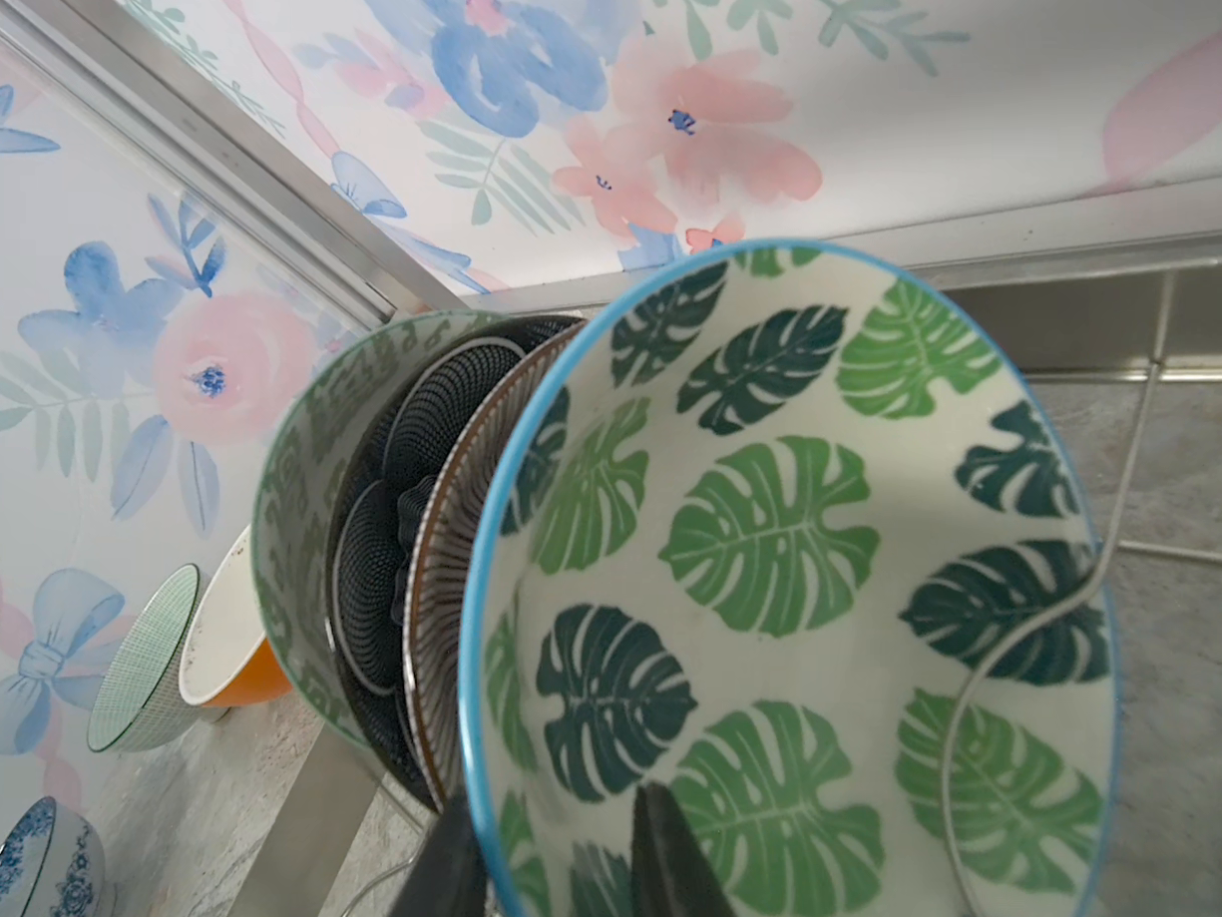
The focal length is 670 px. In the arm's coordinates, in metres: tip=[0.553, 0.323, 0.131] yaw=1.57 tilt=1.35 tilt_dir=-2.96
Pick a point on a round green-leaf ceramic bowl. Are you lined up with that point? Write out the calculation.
Round green-leaf ceramic bowl: at (780, 520)
Spot straight below the gripper: (725, 900)
Offset right in the picture ≈ 0.032 m
Offset up in the picture ≈ 0.063 m
Picture right, in the arm's axes = (cos(yaw), sin(yaw)) = (cos(1.57), sin(1.57)) = (0.001, 1.000)
Picture up, in the arm's axes = (-sin(yaw), cos(yaw)) = (-1.000, 0.001)
Move = offset right * picture right + offset up * picture up = 0.032 * (0.001, 1.000) + 0.063 * (-1.000, 0.001) = (-0.063, 0.032) m
Goal = tip + move = (0.553, 0.323) + (-0.063, 0.032) = (0.490, 0.355) m
Distance to move = sqrt((-0.063)^2 + 0.032^2) = 0.071 m
Lined up (within 0.02 m)? 0.071 >= 0.02, so no
